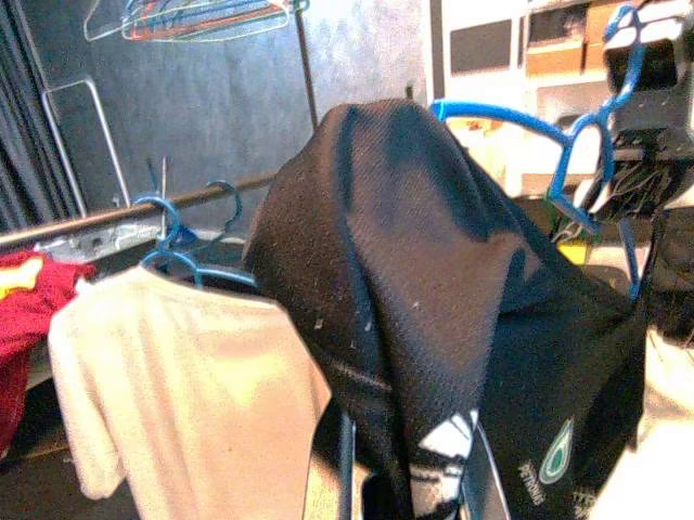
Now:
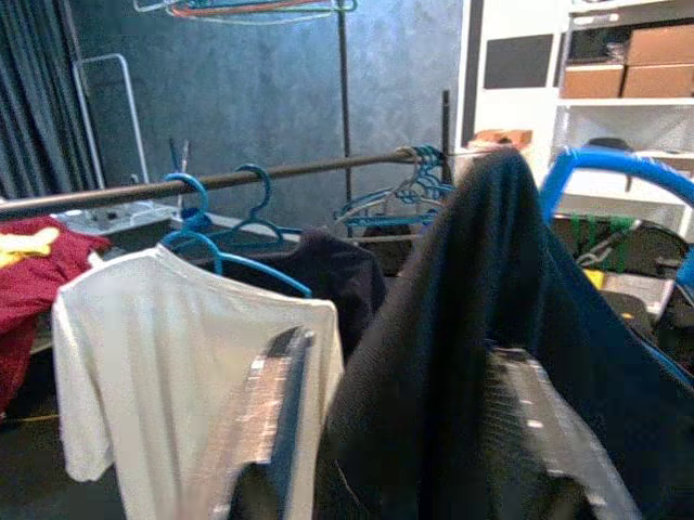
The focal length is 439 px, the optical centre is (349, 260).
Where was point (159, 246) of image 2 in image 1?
[140, 268]
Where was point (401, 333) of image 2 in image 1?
moved
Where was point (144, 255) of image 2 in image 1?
[123, 278]
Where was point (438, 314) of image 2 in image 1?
moved
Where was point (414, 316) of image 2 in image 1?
moved
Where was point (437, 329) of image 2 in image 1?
moved
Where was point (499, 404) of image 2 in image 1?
on the gripper
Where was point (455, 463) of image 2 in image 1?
on the gripper
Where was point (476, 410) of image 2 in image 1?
on the gripper
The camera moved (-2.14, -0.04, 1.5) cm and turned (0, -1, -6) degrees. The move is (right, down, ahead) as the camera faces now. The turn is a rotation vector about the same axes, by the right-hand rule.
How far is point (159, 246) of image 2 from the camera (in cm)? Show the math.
In image 1: (140, 268)
Lens distortion: small
Corrected for the turn = (140, 268) rotated by (0, 1, 6) degrees = (150, 247)
Parallax in x = 150 − 159 = -9 px, too small to triangulate
Depth by eye ≈ 48.5 cm
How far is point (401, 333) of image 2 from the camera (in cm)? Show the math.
In image 1: it moved, so can't triangulate
Depth by eye ≈ 9.3 cm
